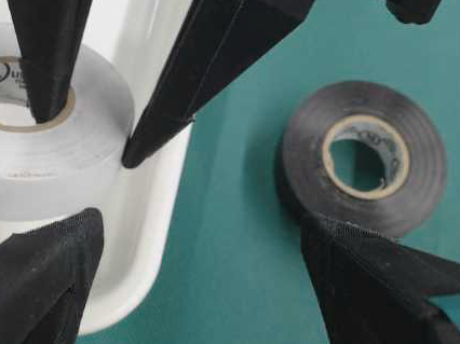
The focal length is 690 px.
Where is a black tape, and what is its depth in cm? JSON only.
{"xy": [308, 189], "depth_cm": 27.2}
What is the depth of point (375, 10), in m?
0.322
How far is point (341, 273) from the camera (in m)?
0.135
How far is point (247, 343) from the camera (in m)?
0.268
